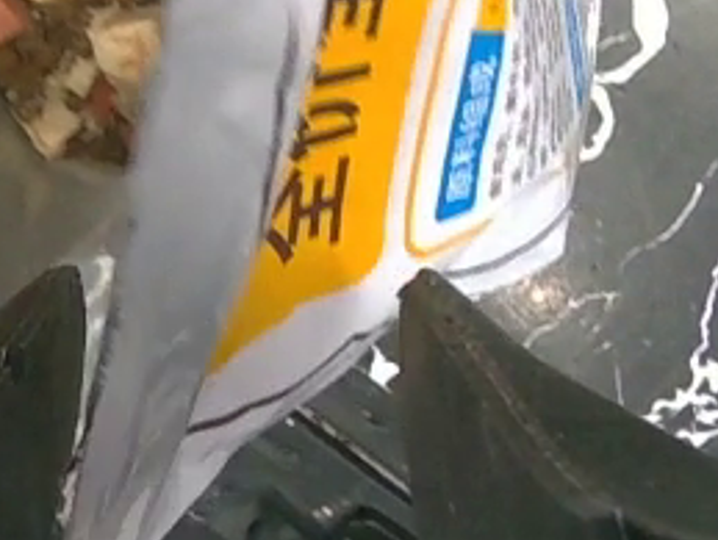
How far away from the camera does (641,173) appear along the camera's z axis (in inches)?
16.04

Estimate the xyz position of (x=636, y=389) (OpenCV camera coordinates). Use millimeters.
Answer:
(106, 45, 440)

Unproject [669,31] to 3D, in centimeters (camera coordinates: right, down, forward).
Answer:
(10.9, -8.4, 38.8)

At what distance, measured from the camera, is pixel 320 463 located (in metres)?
0.461

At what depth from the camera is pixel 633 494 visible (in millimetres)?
79

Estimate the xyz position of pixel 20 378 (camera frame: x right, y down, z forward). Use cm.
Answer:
(-3.3, 1.1, 10.6)

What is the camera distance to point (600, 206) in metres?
0.412

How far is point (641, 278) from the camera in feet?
1.387

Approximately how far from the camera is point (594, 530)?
0.230 feet

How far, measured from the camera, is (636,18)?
1.268 ft

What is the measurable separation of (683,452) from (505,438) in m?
0.014

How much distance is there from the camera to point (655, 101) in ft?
1.303

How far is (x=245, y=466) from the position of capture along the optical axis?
0.463 m
